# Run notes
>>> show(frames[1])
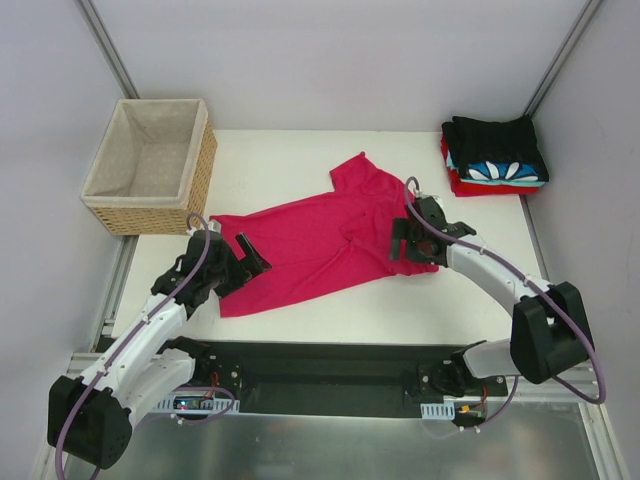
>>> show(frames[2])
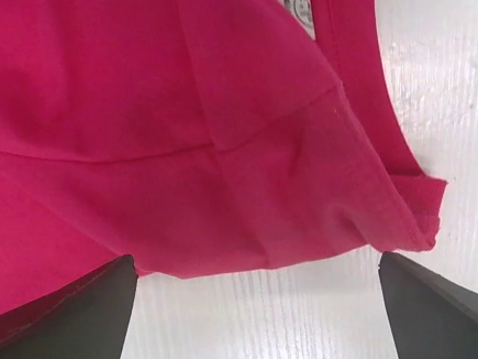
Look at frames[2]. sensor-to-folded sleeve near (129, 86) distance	183 millimeters
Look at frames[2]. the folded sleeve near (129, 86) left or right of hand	Left
